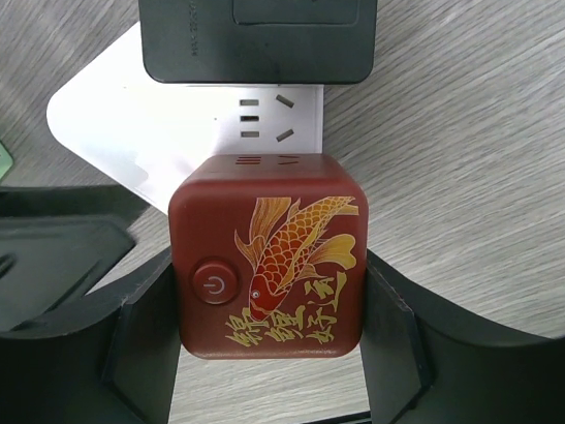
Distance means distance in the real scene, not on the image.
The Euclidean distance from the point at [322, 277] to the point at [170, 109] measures 3.7 in.
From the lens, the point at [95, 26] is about 8.6 in away.
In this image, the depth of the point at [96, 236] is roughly 5.1 in.
